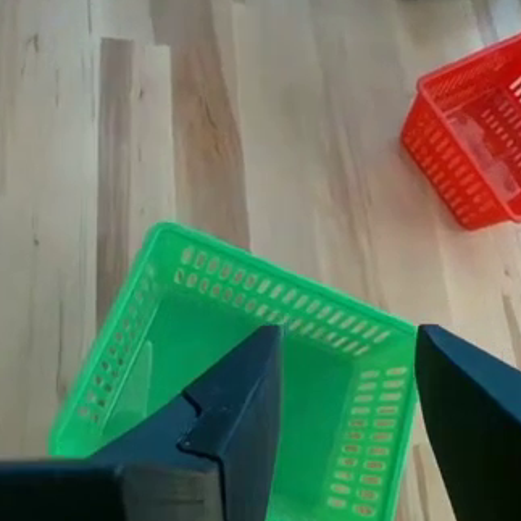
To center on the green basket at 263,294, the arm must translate left.
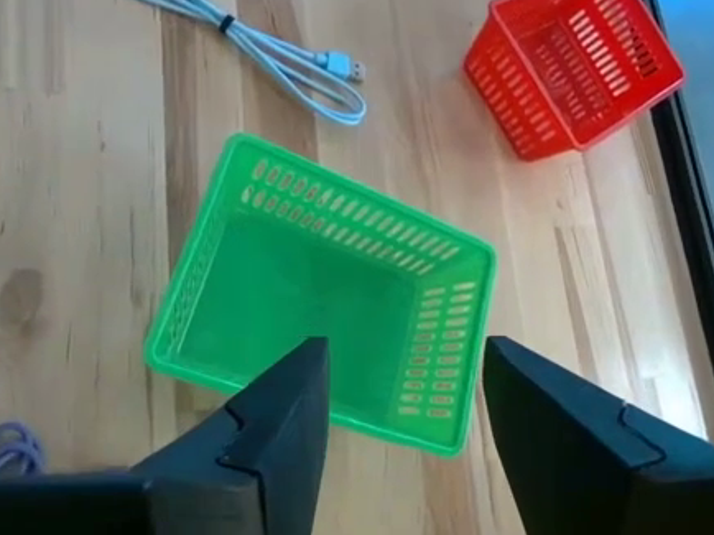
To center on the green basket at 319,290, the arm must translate left.
